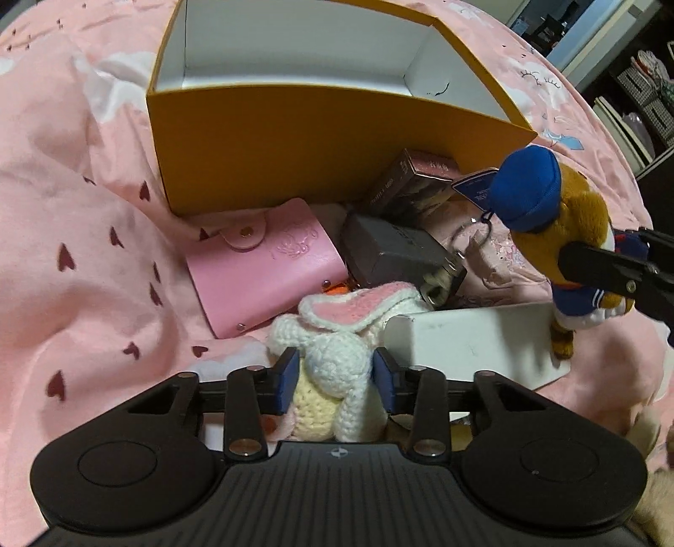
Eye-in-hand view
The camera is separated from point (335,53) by 0.314m.
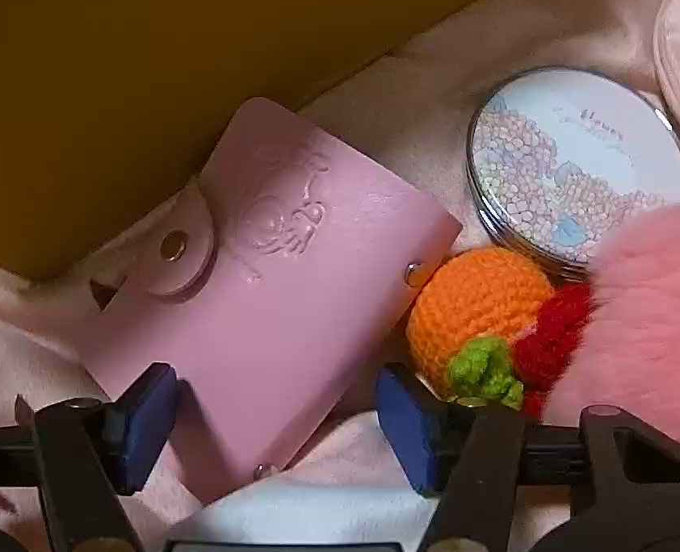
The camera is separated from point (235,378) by 0.157m.
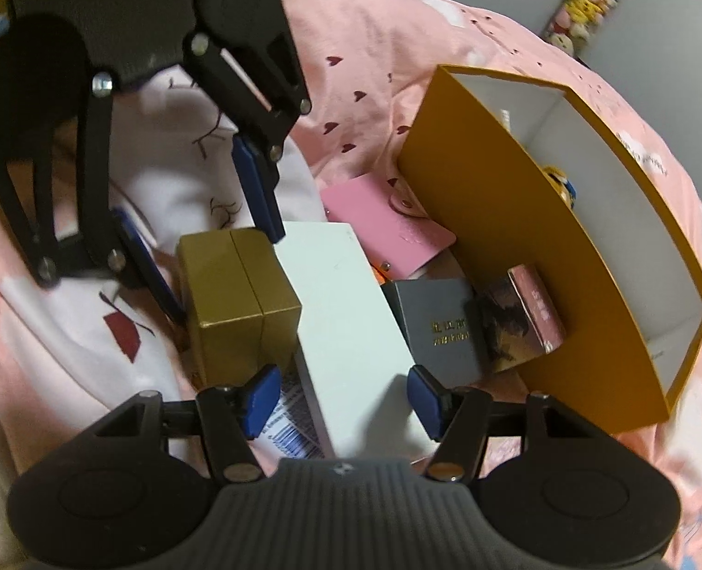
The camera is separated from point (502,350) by 0.229m.
